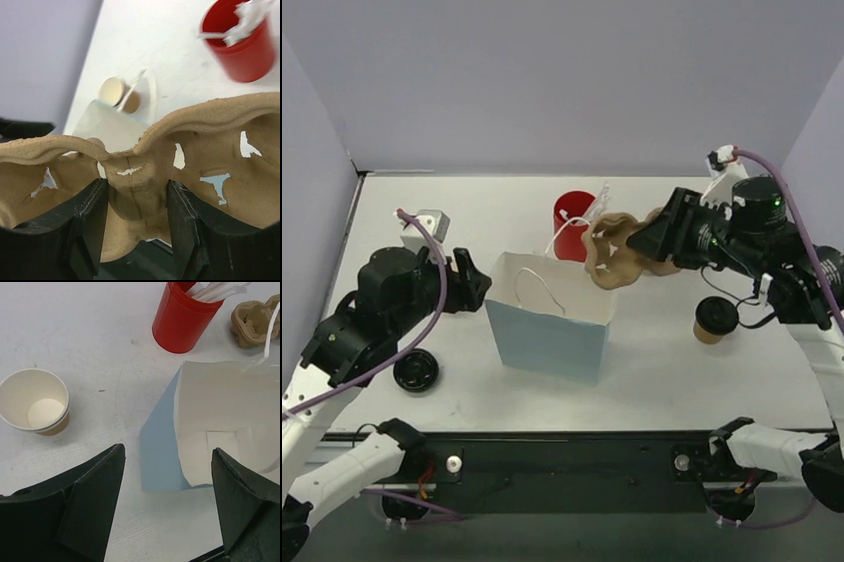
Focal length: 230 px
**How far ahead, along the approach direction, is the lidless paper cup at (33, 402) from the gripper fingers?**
18.1 centimetres

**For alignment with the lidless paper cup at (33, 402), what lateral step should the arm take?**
left by 23.1 centimetres

